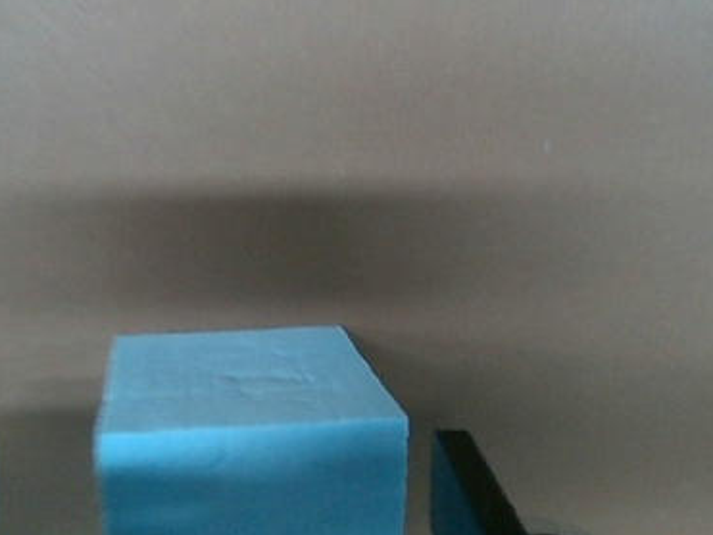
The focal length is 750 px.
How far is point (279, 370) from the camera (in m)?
0.161
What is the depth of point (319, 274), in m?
0.188
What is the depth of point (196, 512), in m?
0.134
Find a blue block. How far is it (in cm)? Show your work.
Pixel: (248, 447)
Edge pixels: (97, 471), (406, 471)
Size in the image = 406 − 97 = 309 px
Physical size ≈ 5.7 cm
Depth = focal length × physical size / size in the image = 750 × 5.7 / 309 = 13.8 cm
